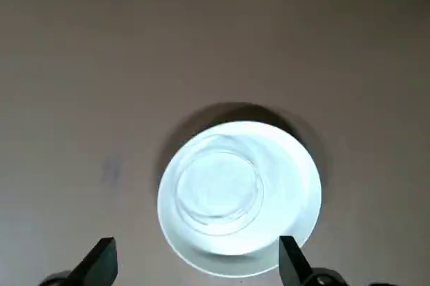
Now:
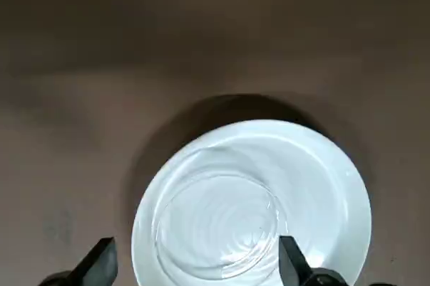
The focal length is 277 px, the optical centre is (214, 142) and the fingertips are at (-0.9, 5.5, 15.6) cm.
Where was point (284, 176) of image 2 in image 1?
[267, 162]
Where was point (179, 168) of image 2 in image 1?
[199, 144]
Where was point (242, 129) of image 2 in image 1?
[244, 126]
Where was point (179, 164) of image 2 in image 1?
[200, 141]
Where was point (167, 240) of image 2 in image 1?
[181, 193]
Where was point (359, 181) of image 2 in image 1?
[317, 175]
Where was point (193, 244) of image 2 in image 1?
[199, 198]
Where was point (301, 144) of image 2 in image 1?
[282, 143]
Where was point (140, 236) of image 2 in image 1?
[165, 186]
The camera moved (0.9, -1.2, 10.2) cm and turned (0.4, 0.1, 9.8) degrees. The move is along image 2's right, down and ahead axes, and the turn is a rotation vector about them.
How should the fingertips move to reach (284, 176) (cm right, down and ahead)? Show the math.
Same point in image 1: (267, 162)
Lens distortion: small, but the parallax is too slight for a reliable depth
Estimated depth ~ 21.7 cm
Right of the camera = (x - centre x) * depth / focal length = (284 - 214) * 21.7 / 277 = 5.5 cm
Down from the camera = (y - centre y) * depth / focal length = (176 - 142) * 21.7 / 277 = 2.7 cm
From the fingertips = (right, down, depth) - fingertips = (5.5, 2.7, 21.7) - (-0.9, 5.5, 15.6) = (6.4, -2.8, 6.1) cm
Is that point where the fingertips would close? no
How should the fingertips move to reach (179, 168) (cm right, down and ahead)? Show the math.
Same point in image 1: (199, 144)
Lens distortion: small
With the camera's turn undone = (199, 144) rotated by (-0.4, -0.1, -9.8) degrees = (199, 148)
Disparity in x = 199 - 179 = 20 px
Pixels from centre = 199 - 214 = -15 px
Depth = (focal length * move right - pixels from centre * move ahead) / disparity = (277 * 0.9 - (-15) * 10.2) / 20 = (249.3 - (-153)) / 20 = 402.3 / 20 = 20.1 cm
Right of the camera = (x - centre x) * depth / focal length = (179 - 214) * 20.1 / 277 = -2.5 cm
Down from the camera = (y - centre y) * depth / focal length = (168 - 142) * 20.1 / 277 = 1.9 cm
From the fingertips = (right, down, depth) - fingertips = (-2.5, 1.9, 20.1) - (-0.9, 5.5, 15.6) = (-1.6, -3.6, 4.5) cm
Is that point where the fingertips would close? no
